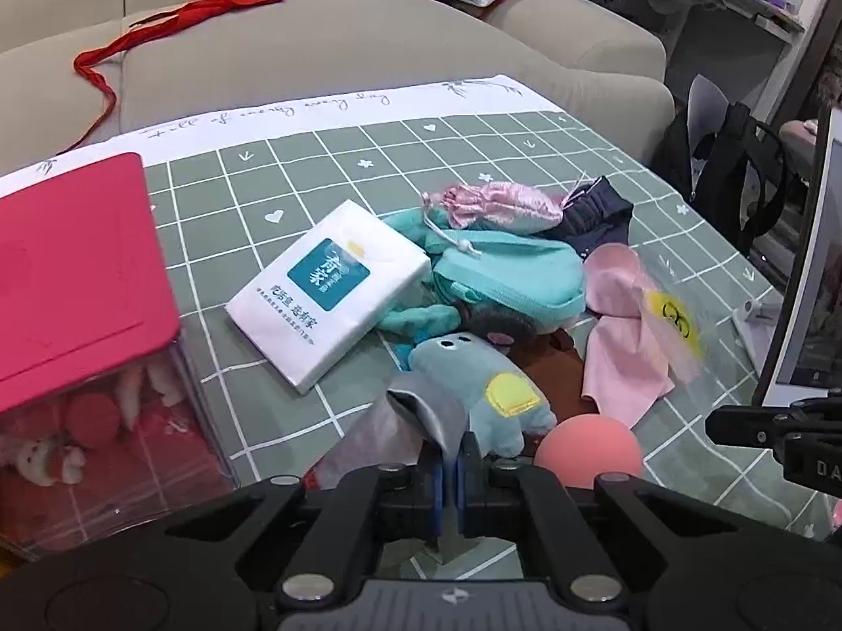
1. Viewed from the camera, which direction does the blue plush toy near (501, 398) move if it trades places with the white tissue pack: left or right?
left
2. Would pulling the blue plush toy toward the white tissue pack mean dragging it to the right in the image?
no
